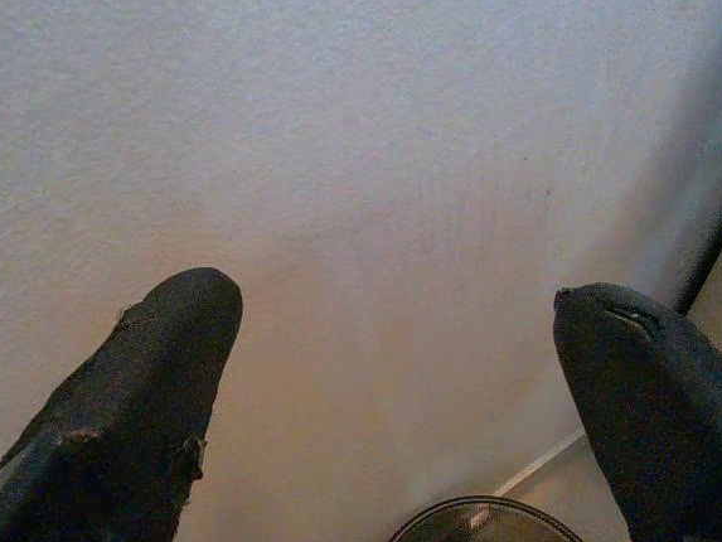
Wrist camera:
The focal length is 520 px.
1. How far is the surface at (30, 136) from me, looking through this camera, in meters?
Around 0.152 m.
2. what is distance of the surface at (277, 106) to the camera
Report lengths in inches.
Around 7.4 in.
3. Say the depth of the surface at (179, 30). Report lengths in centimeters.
Around 15.5 cm.
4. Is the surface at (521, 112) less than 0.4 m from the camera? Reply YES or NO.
YES.
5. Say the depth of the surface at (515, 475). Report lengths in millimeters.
Around 719 mm.
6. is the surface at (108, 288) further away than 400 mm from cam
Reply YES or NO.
NO.
